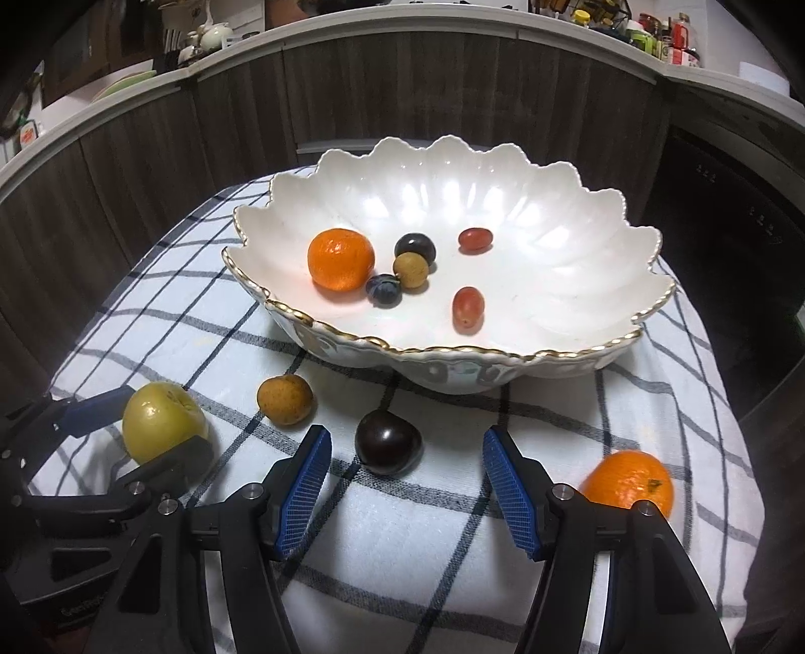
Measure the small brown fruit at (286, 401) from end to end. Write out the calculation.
Real size ≈ 2.6 cm
Endpoints: (277, 375), (295, 426)
Apparent size = sqrt((295 - 277)^2 + (426 - 375)^2) = 54 px
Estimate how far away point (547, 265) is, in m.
0.217
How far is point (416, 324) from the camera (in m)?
0.181
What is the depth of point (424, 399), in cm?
15.7
